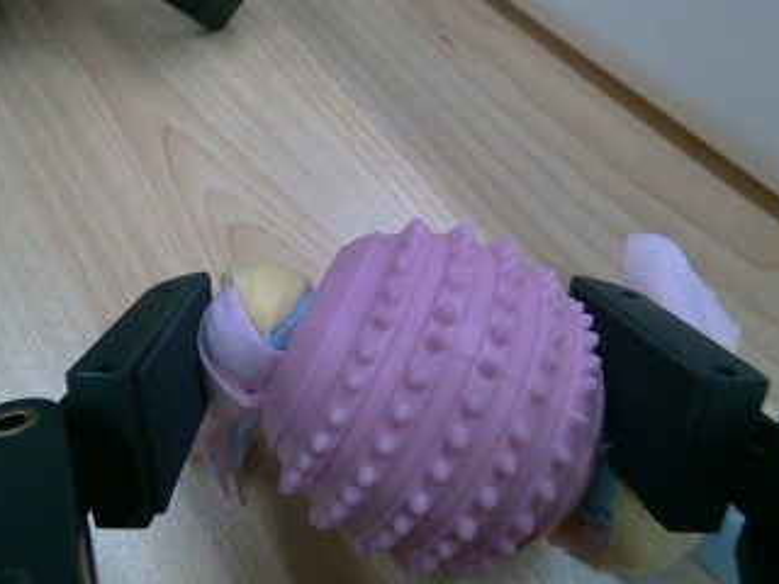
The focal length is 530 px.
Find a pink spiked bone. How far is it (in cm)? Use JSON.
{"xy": [429, 395], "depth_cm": 6.8}
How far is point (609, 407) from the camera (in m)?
0.078
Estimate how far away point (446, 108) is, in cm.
18.1
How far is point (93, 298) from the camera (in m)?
0.142
